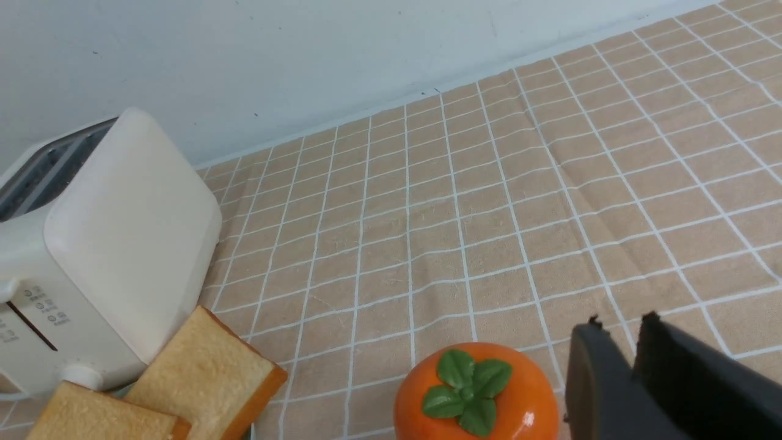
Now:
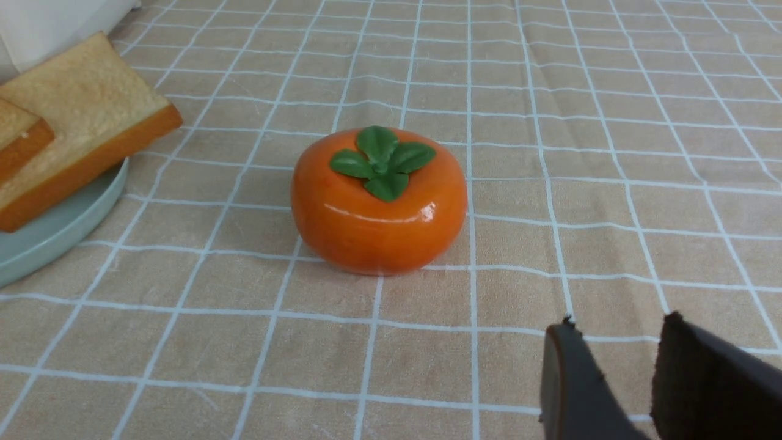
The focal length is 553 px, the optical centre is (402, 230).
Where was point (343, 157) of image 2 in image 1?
[431, 397]
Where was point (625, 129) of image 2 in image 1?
[682, 237]
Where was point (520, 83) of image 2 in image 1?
[565, 214]
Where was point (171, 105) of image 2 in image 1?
[275, 367]
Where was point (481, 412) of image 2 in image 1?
out of view
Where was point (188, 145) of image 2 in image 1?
[295, 380]
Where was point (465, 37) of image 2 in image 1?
[499, 178]
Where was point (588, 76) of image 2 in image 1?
[627, 183]
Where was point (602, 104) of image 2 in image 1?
[650, 213]
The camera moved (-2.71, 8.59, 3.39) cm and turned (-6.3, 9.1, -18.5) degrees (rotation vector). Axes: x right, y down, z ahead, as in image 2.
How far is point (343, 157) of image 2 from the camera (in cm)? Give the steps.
Same point in image 1: (431, 397)
Lens distortion: small
Corrected for the turn = (431, 397) rotated by (6.3, -9.1, 18.5) degrees = (301, 321)
Shift in y = 321 - 157 = 164 px
Pixels from centre = 321 - 230 = 91 px
Depth = (focal length * move down - pixels from centre * move ahead) / shift = (553 * 8.59 - 91 * 3.39) / 164 = (4750.27 - 308.49) / 164 = 4441.78 / 164 = 27.1 cm
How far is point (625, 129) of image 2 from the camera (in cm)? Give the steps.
Same point in image 1: (682, 237)
Lens distortion: small
Corrected for the turn = (682, 237) rotated by (6.3, -9.1, 18.5) degrees = (574, 248)
Shift in y = 248 - 129 = 119 px
Pixels from centre = 248 - 230 = 18 px
Depth = (focal length * move down - pixels from centre * move ahead) / shift = (553 * 8.59 - 18 * 3.39) / 119 = (4750.27 - 61.02) / 119 = 4689.25 / 119 = 39.4 cm
